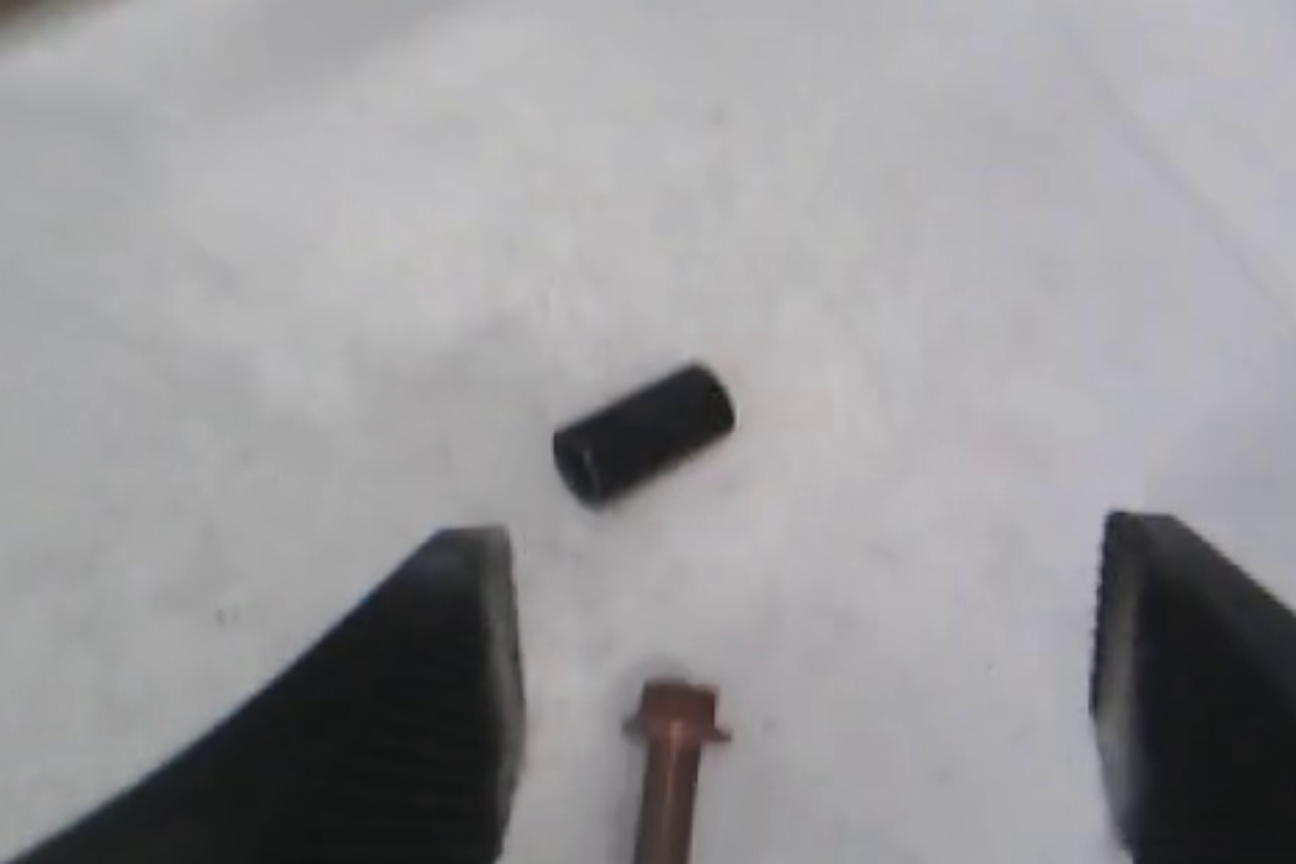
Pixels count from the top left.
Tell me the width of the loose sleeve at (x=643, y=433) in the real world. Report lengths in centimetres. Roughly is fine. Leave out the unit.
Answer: 2
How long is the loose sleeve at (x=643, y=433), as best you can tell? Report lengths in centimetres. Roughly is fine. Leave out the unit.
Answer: 4
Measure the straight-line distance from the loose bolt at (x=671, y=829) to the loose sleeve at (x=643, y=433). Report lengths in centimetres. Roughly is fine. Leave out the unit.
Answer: 8
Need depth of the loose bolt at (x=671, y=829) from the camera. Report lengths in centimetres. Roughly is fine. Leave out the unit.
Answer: 26
